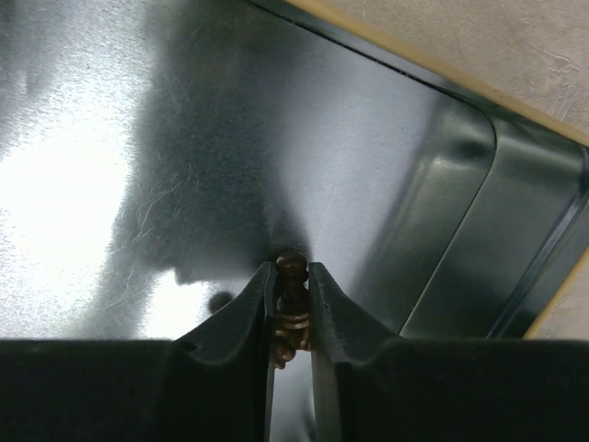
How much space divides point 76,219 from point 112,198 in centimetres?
1.3

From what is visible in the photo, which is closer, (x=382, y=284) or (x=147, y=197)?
(x=147, y=197)

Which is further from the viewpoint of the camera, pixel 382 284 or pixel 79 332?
pixel 382 284

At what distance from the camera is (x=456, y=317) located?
15.4 centimetres

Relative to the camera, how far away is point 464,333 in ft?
0.48

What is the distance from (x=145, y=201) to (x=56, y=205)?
26 mm

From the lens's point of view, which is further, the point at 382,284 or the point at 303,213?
the point at 382,284

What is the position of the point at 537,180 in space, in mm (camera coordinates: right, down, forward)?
(82, -14, 133)

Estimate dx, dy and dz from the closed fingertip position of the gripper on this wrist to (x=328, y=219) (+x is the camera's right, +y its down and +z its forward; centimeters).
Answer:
(1.3, -1.8, 0.0)

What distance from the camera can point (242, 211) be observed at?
0.14 metres

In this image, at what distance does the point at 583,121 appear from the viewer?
16.3 cm

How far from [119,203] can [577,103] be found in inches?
7.00

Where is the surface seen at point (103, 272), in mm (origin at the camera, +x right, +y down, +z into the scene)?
(-66, 18, 137)

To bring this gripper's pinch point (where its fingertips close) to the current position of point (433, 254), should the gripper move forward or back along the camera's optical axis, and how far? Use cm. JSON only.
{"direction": "forward", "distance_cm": 1.8}

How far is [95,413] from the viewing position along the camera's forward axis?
3.0 centimetres

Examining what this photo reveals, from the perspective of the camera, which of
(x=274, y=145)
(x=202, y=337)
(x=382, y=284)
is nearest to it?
(x=202, y=337)

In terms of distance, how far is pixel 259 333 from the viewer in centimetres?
8.8

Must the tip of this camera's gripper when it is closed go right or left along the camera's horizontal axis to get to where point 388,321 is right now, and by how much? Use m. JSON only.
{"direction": "right", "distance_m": 0.043}

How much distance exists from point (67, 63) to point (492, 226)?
149 millimetres

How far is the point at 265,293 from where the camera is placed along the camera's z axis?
108 millimetres

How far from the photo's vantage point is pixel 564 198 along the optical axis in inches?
4.84

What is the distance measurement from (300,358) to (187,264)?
0.07m

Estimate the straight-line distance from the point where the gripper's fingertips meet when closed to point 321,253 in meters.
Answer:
0.01

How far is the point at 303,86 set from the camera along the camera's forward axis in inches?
5.00

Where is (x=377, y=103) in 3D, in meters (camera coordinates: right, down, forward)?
(0.028, -0.040, 0.135)

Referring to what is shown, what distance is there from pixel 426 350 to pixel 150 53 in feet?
0.37

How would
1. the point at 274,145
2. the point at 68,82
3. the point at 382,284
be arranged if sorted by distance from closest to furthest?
the point at 68,82 < the point at 274,145 < the point at 382,284
